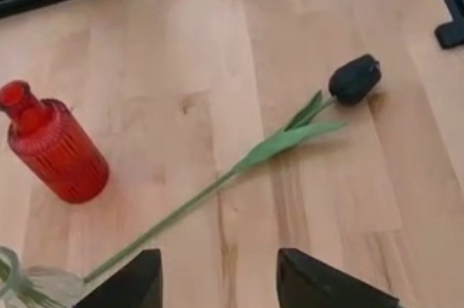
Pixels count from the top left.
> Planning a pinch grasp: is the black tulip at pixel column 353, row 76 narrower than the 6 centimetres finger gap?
Yes
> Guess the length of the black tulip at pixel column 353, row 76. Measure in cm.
About 4 centimetres
